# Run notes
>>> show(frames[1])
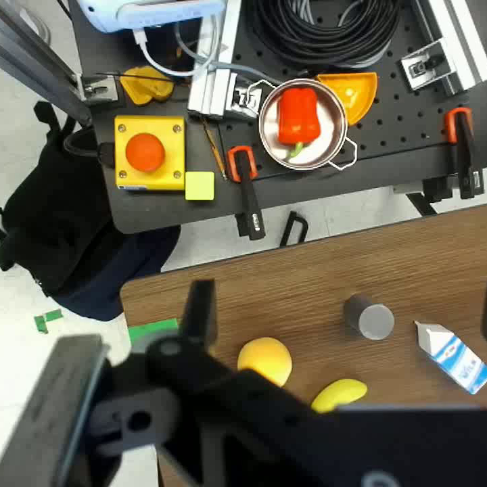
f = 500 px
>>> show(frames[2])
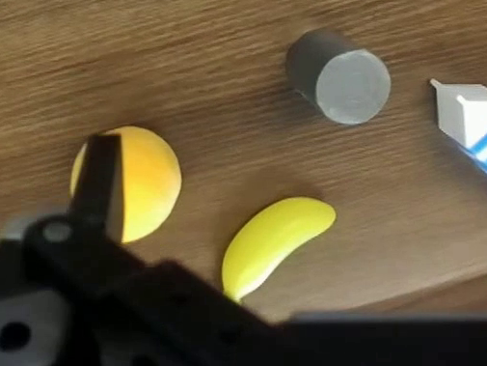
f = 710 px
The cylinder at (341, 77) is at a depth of 397 mm.
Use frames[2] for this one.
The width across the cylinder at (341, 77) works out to 41 mm.
